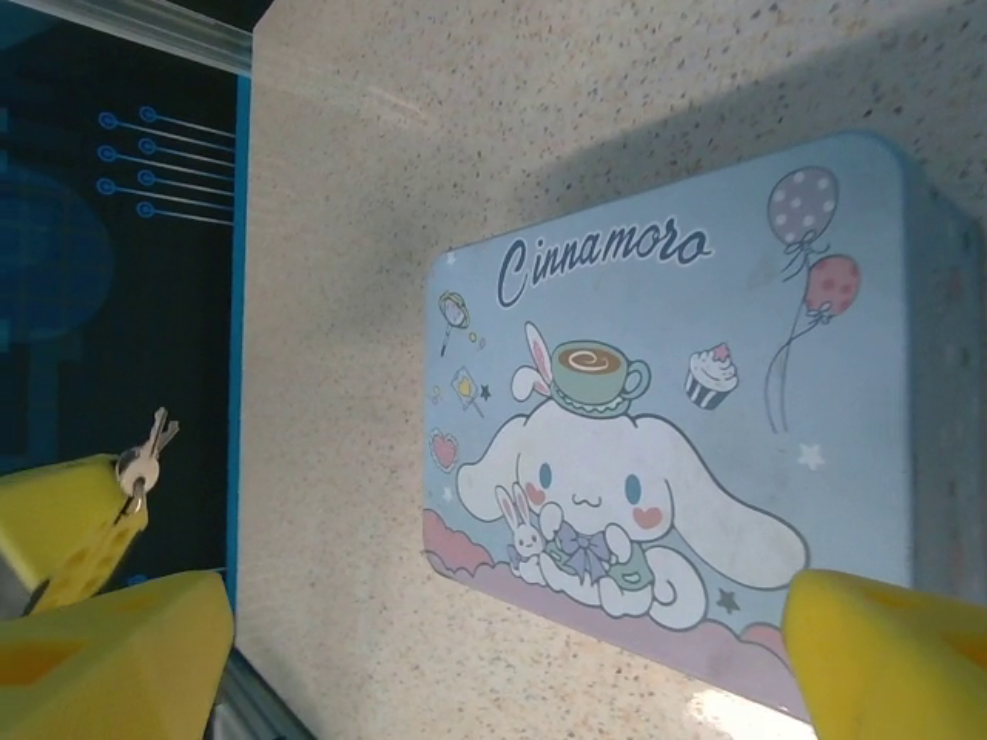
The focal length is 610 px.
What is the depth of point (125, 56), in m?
0.672
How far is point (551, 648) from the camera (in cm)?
29.4
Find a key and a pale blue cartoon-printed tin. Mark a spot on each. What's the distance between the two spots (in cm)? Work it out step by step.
Key: at (139, 469), depth ≈ 20.2 cm
Pale blue cartoon-printed tin: at (704, 384), depth ≈ 15.1 cm
Gap across the image ≈ 17.4 cm
Depth gap = 20.2 − 15.1 = 5.1 cm
Distance = √(gap across the image² + depth gap²) = √(17.4² + 5.1²) = 18.1 cm
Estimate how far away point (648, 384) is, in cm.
16.4
